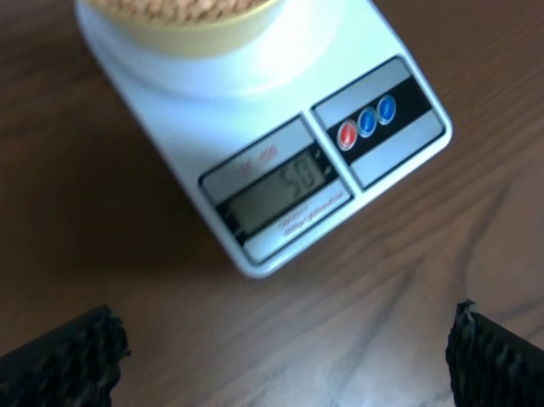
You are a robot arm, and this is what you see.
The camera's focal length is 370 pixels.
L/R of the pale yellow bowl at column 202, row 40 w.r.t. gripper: left
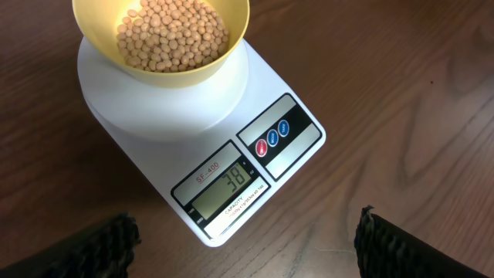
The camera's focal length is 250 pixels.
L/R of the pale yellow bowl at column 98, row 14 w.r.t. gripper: left
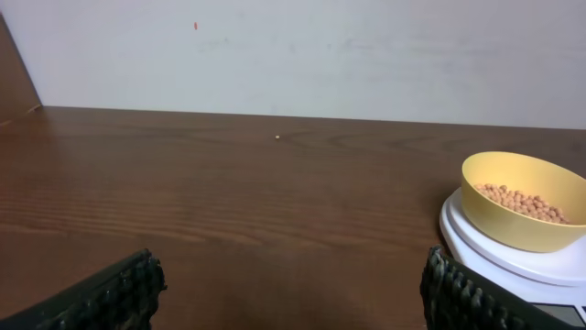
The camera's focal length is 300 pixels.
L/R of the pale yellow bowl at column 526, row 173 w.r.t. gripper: right
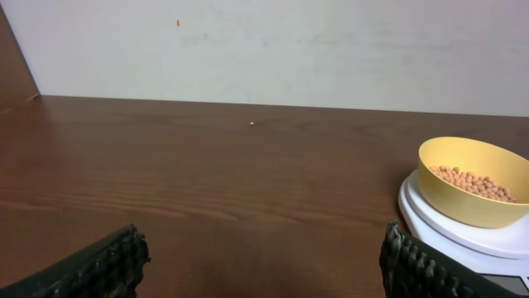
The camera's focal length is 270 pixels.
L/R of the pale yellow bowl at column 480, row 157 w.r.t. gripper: right
